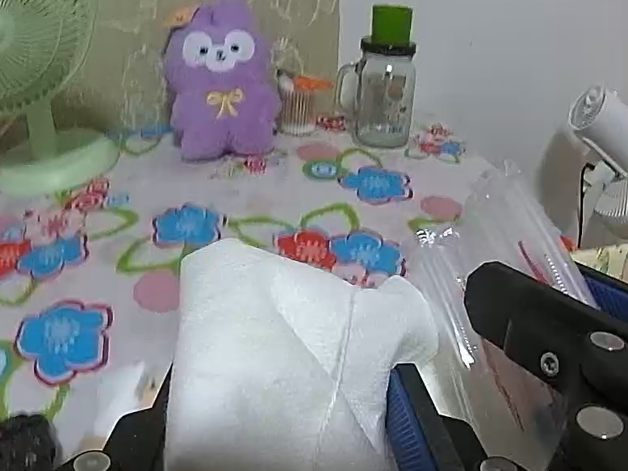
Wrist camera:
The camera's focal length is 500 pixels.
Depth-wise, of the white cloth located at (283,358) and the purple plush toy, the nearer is the white cloth.
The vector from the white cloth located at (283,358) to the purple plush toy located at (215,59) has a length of 549 mm.
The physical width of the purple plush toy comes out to 125 mm.
